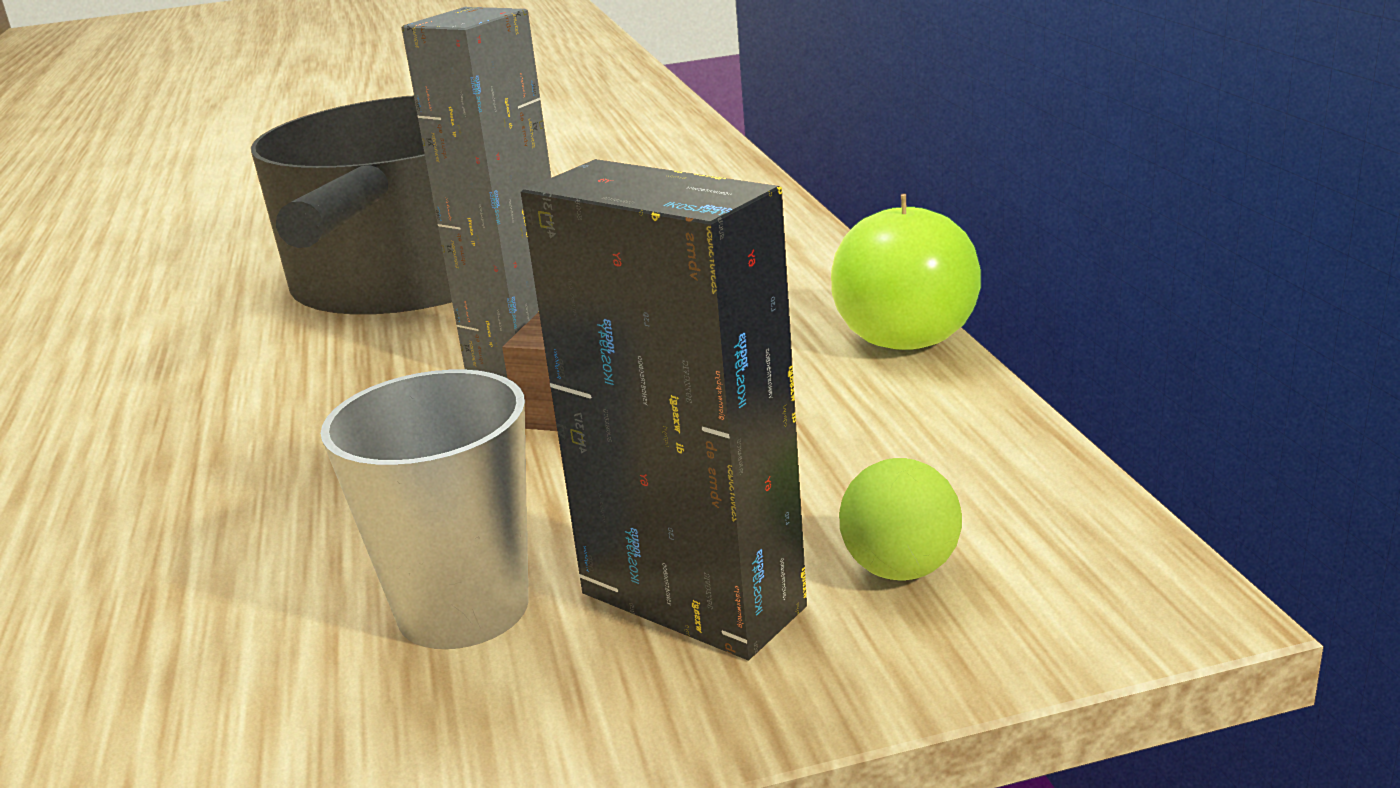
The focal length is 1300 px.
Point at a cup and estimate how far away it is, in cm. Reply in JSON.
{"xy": [439, 504], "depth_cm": 45.8}
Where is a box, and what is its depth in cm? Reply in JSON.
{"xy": [674, 394], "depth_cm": 43.9}
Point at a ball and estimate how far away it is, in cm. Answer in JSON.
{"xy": [900, 519], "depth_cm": 48.3}
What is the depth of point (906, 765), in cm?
43.1
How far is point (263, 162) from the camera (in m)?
0.791
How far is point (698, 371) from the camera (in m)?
0.428
